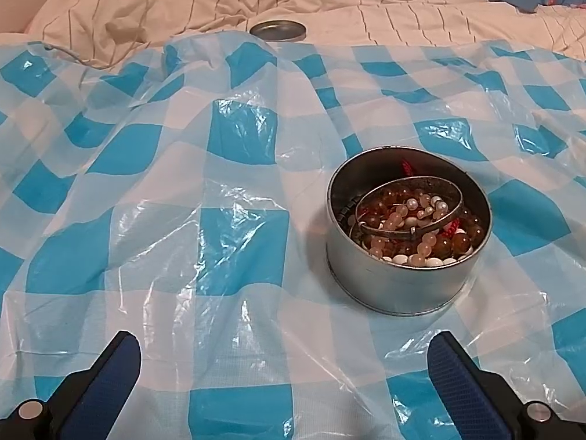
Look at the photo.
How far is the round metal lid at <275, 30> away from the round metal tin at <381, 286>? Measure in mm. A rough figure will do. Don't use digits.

Five hundred forty-nine millimetres.

